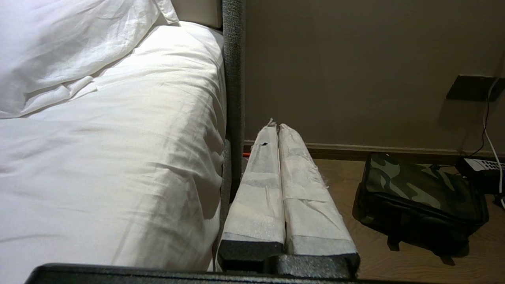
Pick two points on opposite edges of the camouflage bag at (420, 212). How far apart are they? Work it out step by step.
Physical size ≈ 25.0 cm
Endpoints: (411, 243), (433, 169)
Size in the image = √((433 − 411)² + (243 − 169)²) = 77 px
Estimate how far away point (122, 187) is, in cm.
24.1
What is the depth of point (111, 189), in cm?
23.7
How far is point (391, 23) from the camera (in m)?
0.774
